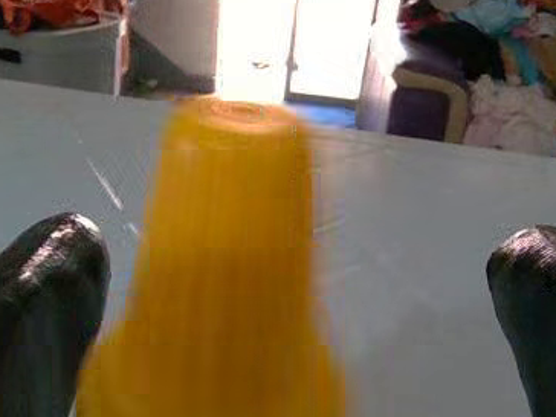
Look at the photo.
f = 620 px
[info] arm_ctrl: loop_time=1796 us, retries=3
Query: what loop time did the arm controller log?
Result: it logged a loop time of 1796 us.
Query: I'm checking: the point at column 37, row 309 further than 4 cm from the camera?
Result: yep
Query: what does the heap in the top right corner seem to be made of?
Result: fabric, probably clothes or cloth
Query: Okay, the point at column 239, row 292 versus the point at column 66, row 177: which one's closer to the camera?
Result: the point at column 239, row 292
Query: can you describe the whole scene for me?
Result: a blurry yellow-orange object that's narrower at the top stands close to the camera over a pale, scuffed surface, with a dark gripper finger on either side. behind it there's a bright doorway or window, with piles of colourful fabric off to the right and something orange in the top left.
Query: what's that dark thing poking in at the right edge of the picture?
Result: it looks like one of the gripper's black, shiny fingertips.
